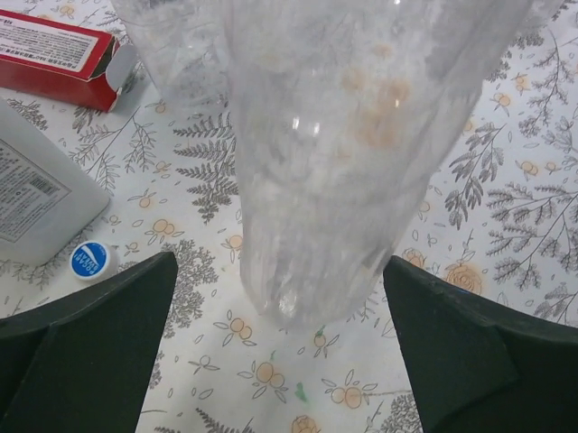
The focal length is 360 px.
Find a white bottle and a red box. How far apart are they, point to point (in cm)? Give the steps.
White bottle: pixel (49, 198), depth ≈ 22.2 cm
Red box: pixel (51, 59), depth ≈ 27.5 cm
Difference in the image plane ≈ 11.8 cm
Depth difference = 27.5 − 22.2 = 5.3 cm
Straight-line distance = √(difference in the image plane² + depth difference²) = √(11.8² + 5.3²) = 12.9 cm
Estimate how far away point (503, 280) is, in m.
0.260
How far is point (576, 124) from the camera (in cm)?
30.6
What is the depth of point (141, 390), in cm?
11.7
